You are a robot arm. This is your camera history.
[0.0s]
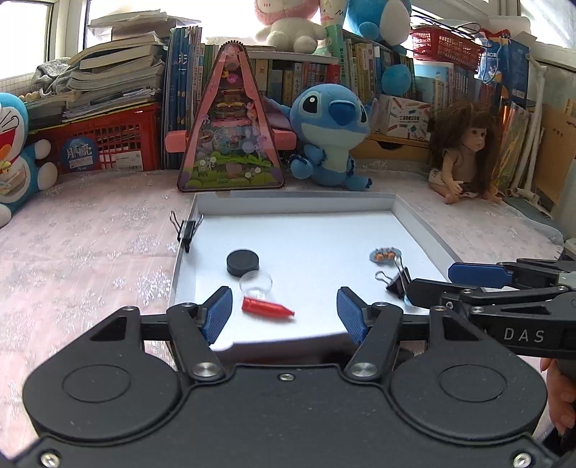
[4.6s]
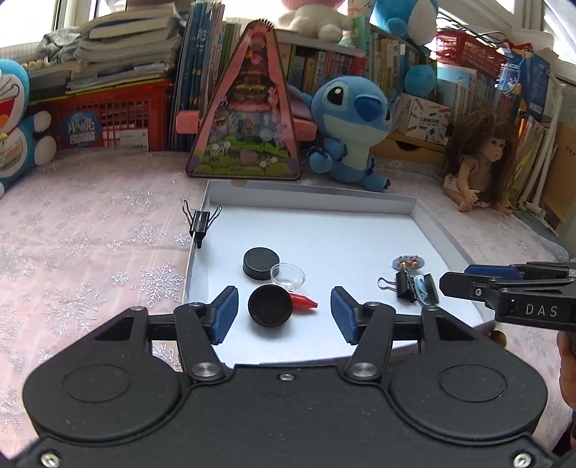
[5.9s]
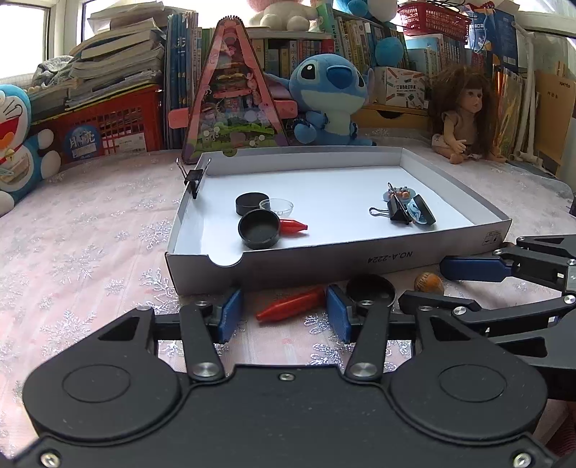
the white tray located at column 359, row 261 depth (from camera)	16.7 centimeters
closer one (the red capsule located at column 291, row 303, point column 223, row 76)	The red capsule located at column 291, row 303
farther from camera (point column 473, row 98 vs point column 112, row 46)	Point column 473, row 98
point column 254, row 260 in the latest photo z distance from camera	15.2 centimeters
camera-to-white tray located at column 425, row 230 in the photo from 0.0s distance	32.9 centimeters
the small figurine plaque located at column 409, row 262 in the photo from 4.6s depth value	27.4 centimeters
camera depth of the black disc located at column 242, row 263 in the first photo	26.3 centimeters
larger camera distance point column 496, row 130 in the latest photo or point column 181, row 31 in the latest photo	Point column 496, row 130 in the latest photo
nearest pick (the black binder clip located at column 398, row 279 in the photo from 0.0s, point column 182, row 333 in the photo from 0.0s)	Point column 182, row 333 in the photo from 0.0s
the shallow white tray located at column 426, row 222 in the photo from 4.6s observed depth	34.9 centimeters
